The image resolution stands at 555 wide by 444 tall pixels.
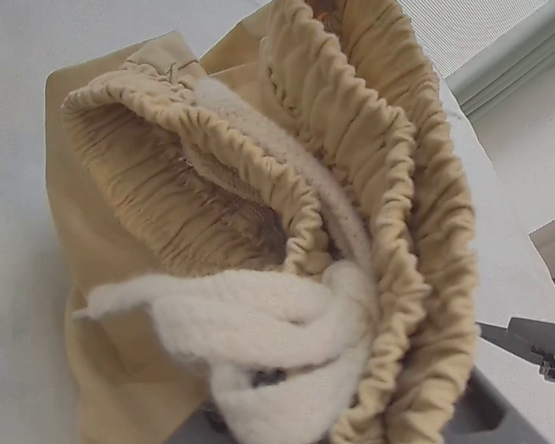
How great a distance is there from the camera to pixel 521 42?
1.259 m

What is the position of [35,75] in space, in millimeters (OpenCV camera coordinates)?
(-168, -86, 203)

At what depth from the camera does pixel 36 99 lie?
20.0 centimetres

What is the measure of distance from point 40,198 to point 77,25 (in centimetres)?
14.9

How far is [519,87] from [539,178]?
53.0 centimetres

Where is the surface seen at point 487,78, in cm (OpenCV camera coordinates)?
(107.5, -70.1, 147.0)

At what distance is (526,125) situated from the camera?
155.4cm

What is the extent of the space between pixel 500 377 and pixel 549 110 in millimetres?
1741

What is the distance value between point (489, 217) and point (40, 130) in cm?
79.1

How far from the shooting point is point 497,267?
578mm

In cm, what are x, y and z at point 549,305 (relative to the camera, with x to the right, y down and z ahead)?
(62.8, 24.2, 69.6)

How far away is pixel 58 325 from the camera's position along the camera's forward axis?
173 mm

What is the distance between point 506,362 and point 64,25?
63.7cm

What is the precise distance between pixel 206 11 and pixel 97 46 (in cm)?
16.6

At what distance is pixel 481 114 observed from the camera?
1.700 meters

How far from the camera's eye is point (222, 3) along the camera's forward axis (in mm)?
380

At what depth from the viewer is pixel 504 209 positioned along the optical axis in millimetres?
823

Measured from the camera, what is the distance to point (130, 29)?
0.890ft
